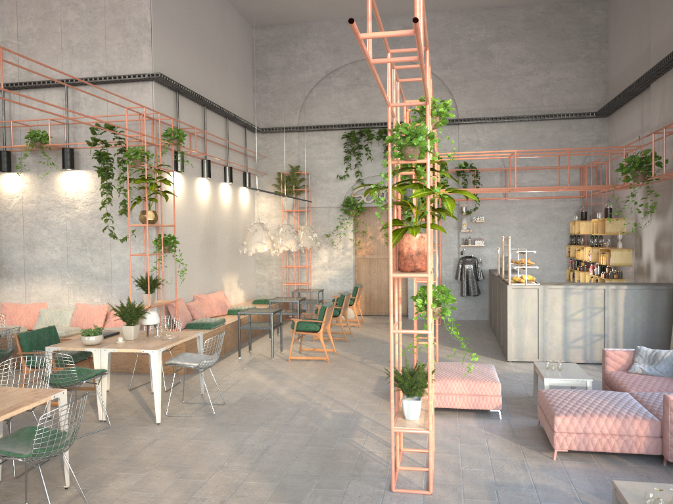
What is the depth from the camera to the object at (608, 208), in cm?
1053.2
